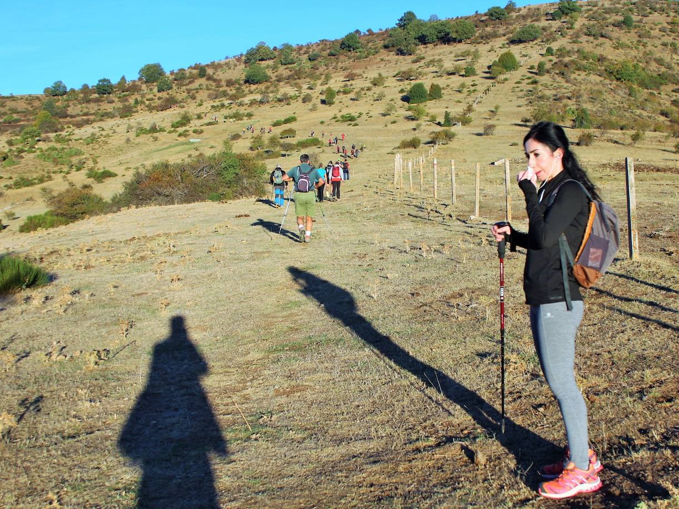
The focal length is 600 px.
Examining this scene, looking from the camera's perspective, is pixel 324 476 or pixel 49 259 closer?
pixel 324 476

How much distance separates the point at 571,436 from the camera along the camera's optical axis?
10.7 ft

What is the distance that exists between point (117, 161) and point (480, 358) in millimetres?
54796

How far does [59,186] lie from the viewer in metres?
45.5

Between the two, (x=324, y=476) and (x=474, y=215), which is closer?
(x=324, y=476)

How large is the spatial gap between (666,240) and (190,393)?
8978mm

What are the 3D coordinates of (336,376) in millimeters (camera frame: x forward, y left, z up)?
(5925, 32, -1204)

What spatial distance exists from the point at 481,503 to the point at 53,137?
76.1 m

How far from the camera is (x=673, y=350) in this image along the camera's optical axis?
547 centimetres

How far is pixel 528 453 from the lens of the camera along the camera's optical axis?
3.98m

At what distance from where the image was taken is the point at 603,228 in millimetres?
3120

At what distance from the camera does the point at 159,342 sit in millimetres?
7759

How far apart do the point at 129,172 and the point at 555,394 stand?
162 feet

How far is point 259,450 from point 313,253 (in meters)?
8.48

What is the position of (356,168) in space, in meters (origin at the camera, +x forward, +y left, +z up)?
(37.74, -1.06, 5.44)

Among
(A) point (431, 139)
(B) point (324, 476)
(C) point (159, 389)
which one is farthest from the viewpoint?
(A) point (431, 139)

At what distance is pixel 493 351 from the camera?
19.9 feet

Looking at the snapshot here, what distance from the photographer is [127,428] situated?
205 inches

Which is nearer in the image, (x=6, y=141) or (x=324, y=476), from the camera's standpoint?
(x=324, y=476)

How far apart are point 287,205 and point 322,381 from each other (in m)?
10.0

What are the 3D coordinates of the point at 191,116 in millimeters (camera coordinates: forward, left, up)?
(73821, 18107, 16874)

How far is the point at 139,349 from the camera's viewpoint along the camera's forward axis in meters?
7.51

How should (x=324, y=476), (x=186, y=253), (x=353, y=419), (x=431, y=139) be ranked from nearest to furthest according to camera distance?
1. (x=324, y=476)
2. (x=353, y=419)
3. (x=186, y=253)
4. (x=431, y=139)
